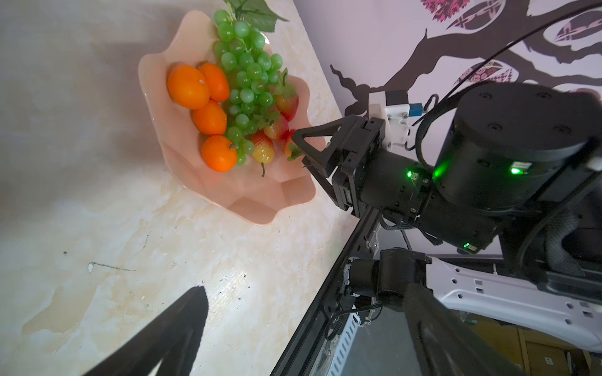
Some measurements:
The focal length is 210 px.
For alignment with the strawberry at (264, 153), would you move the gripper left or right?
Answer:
Left
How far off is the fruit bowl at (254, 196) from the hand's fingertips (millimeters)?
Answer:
About 202mm
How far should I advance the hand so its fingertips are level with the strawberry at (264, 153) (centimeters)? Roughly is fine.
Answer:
About 22cm
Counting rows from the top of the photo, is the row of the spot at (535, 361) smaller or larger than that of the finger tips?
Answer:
Larger
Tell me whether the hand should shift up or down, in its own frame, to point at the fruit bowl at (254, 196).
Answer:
Down
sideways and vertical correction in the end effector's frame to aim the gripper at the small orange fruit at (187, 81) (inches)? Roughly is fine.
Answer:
Left by 5in; up by 3in
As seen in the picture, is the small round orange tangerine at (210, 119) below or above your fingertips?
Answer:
Above
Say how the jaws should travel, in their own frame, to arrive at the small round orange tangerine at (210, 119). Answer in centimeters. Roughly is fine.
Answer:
Left by 11cm; up by 4cm; forward by 19cm
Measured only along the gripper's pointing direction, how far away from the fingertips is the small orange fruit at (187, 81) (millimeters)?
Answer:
About 174mm
